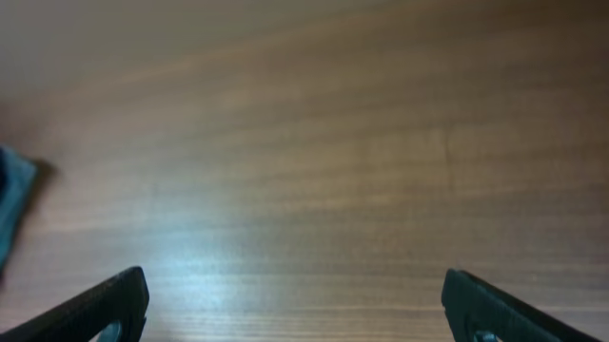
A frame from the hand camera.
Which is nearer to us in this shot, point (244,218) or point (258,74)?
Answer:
Point (244,218) is nearer the lens.
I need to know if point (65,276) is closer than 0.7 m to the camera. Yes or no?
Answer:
Yes.
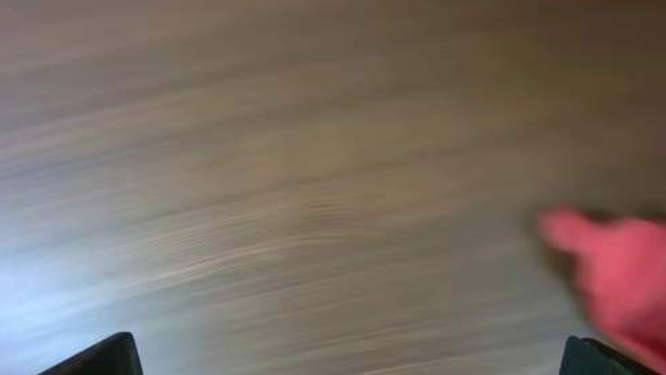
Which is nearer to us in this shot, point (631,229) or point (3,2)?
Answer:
Point (631,229) is nearer the lens.
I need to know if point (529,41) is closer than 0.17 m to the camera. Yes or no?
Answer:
No.
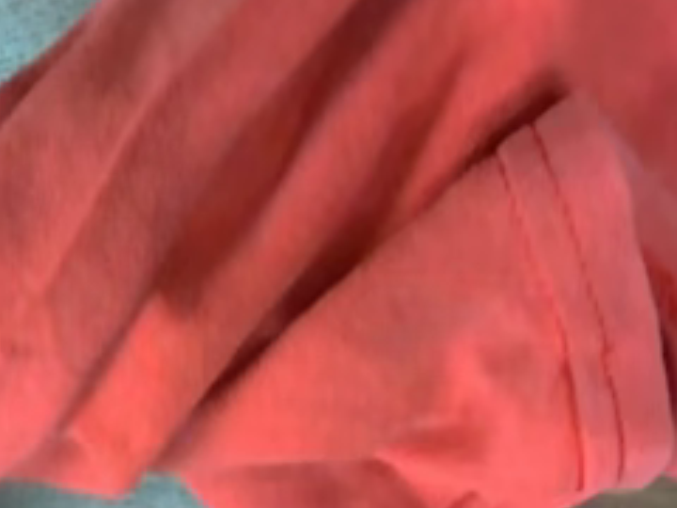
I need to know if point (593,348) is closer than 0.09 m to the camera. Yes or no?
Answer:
No.
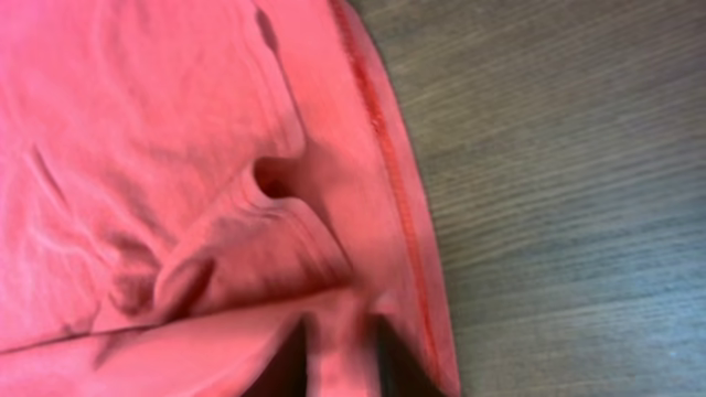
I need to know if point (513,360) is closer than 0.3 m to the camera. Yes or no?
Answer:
Yes.
